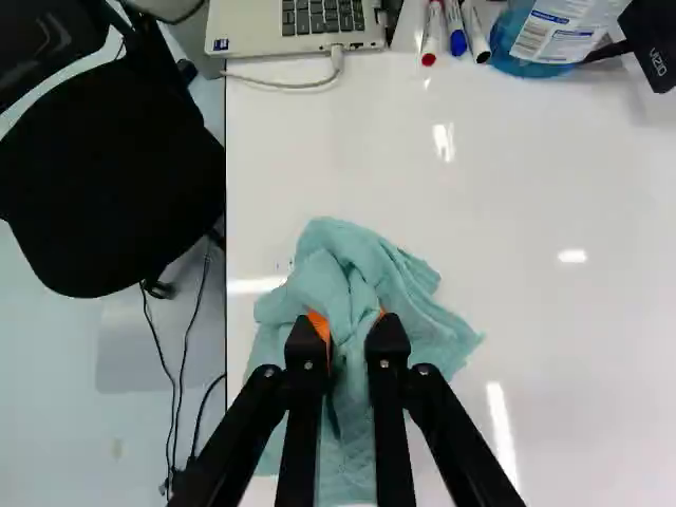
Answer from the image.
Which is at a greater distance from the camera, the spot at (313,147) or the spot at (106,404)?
the spot at (106,404)

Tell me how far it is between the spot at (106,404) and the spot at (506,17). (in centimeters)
150.9 cm

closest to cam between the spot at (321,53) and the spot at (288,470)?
the spot at (288,470)

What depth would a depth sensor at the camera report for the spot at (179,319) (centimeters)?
100.0 cm

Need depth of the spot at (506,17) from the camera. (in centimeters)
26.7 cm

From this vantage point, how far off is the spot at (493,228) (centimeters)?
25.4 cm

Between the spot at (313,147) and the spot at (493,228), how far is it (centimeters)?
20.8 cm

